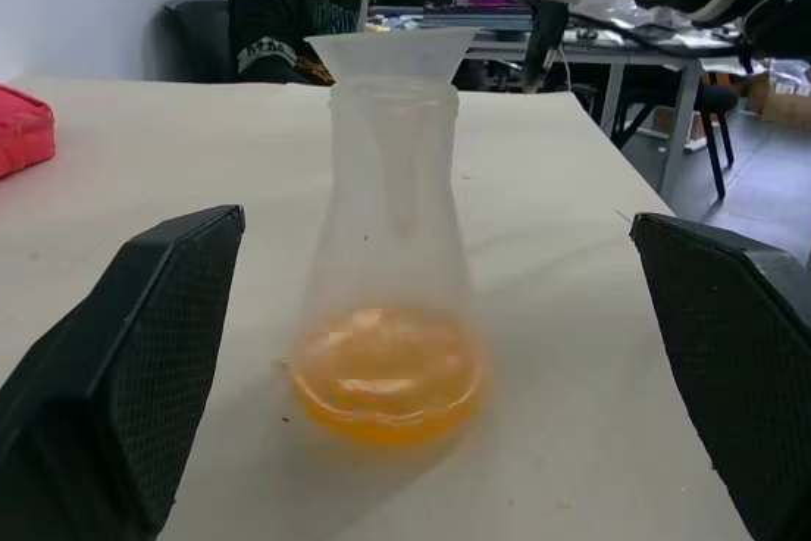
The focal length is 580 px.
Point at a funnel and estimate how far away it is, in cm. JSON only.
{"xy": [434, 55], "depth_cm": 18.0}
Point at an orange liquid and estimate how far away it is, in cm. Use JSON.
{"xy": [348, 378], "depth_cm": 23.6}
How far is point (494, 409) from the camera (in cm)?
23.5
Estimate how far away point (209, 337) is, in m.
0.082
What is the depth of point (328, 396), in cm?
22.9
